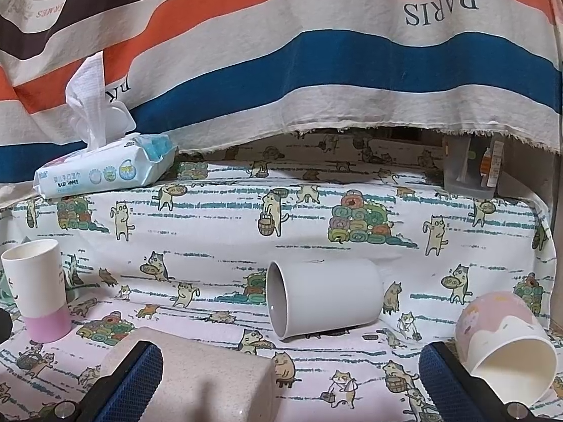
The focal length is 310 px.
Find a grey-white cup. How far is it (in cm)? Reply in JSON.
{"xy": [322, 299], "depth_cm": 29.3}
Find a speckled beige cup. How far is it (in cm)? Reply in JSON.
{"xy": [211, 403], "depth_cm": 14.8}
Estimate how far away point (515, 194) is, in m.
0.359
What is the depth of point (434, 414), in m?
0.207
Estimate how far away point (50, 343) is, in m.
0.265
